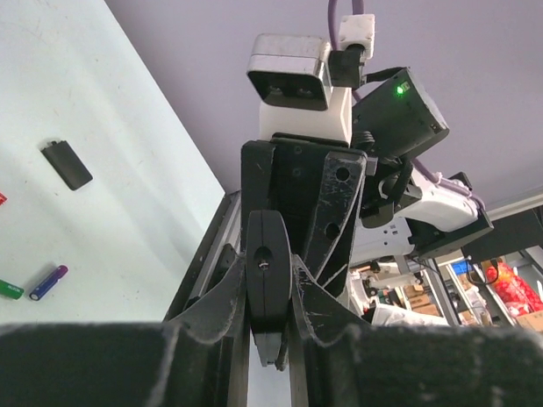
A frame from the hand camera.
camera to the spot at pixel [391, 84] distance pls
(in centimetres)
The camera is 25.0 centimetres from the spot at pixel [391, 84].
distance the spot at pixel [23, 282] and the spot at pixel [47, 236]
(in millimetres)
Close to 56 millimetres.
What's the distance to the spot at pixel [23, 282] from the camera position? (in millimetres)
Around 316 millimetres.
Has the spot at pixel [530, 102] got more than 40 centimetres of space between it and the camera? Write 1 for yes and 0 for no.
1
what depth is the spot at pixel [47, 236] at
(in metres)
Roughly 0.356 metres from the viewpoint.
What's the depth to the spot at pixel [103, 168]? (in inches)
The spot at pixel [103, 168] sits about 18.3 inches away.
